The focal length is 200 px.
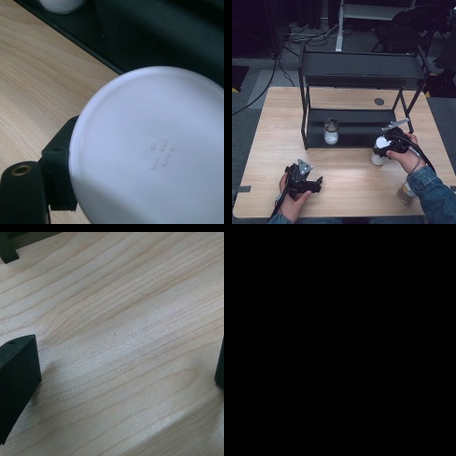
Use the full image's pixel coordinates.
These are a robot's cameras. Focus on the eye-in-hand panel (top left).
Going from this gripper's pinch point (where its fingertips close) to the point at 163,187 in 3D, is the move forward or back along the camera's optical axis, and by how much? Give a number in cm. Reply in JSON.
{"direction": "back", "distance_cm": 4.6}

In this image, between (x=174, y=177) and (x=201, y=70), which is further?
(x=201, y=70)

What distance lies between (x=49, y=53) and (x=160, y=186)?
20.4 centimetres

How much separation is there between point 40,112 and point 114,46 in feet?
0.328

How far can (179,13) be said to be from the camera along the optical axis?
20.5 centimetres

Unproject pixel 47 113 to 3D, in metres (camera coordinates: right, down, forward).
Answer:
(-0.064, 0.001, 0.211)

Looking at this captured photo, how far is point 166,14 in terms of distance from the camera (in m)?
0.207

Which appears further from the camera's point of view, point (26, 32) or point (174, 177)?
point (26, 32)

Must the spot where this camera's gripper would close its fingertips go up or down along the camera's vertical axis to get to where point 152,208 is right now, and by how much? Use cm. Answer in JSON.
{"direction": "down", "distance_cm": 2.2}

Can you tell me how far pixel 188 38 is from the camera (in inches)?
7.72

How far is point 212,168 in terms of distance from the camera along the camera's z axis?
6.4 centimetres

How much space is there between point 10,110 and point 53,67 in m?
0.062

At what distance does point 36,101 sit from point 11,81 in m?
0.038

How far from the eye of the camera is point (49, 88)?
0.716ft

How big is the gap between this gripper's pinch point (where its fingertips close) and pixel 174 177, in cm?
4.8

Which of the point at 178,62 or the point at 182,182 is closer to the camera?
the point at 182,182

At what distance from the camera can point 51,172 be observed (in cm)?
7.5

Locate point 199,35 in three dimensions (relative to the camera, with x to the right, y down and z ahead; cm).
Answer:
(8.8, -7.7, 19.5)

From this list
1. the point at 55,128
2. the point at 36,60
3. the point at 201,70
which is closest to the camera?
the point at 201,70

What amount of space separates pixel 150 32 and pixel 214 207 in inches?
7.15

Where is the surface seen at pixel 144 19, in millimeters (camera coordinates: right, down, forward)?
(34, -97, 209)

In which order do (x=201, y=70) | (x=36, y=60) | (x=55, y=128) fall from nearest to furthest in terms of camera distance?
(x=201, y=70)
(x=55, y=128)
(x=36, y=60)

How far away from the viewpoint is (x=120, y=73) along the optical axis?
192 millimetres

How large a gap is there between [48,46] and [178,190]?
8.45 inches

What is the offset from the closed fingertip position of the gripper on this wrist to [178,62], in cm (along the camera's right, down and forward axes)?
(4.4, -5.7, 8.0)

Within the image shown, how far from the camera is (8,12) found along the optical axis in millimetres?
251

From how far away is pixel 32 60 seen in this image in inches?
9.06
